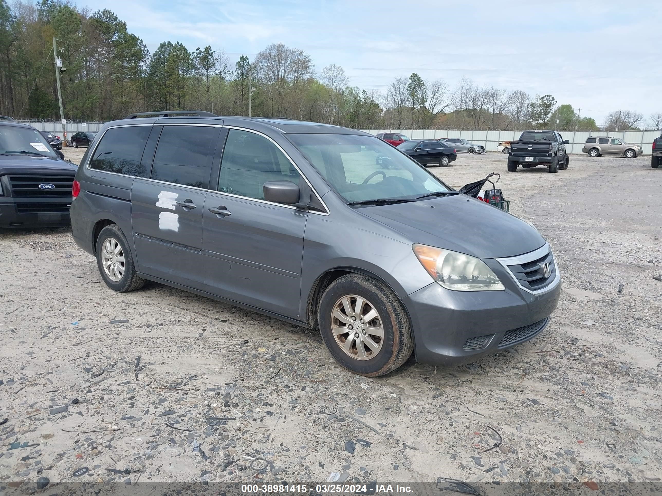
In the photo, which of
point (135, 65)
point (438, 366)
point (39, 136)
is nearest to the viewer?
point (438, 366)

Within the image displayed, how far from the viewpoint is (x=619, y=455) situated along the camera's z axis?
116 inches

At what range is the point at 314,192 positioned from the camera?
12.9 ft

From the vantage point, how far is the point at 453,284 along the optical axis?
11.1ft

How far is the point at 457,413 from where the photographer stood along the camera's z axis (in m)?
3.38

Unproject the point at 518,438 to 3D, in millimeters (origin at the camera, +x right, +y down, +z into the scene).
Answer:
(1120, 1140, 3104)

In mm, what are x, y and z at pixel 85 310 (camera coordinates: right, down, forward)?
(-2430, 619, 5133)

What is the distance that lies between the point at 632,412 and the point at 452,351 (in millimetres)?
1249

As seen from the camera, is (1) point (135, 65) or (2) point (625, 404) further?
(1) point (135, 65)

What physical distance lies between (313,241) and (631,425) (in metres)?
2.40

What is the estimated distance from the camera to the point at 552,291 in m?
3.87

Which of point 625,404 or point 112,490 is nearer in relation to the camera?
point 112,490

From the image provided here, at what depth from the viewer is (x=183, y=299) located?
5484mm

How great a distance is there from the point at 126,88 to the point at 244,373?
7607 cm

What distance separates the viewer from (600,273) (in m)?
6.80

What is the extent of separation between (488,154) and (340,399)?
50483 mm

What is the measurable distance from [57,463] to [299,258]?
6.54 ft

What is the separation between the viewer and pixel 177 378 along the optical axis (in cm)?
376

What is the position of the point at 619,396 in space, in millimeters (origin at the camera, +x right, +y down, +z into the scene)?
(2008, 1036, 3613)

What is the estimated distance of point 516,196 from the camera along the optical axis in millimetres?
15453

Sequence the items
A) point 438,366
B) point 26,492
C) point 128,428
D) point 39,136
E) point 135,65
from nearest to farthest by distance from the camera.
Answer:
1. point 26,492
2. point 128,428
3. point 438,366
4. point 39,136
5. point 135,65

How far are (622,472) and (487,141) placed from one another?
70.0 m

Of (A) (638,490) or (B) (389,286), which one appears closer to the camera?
(A) (638,490)
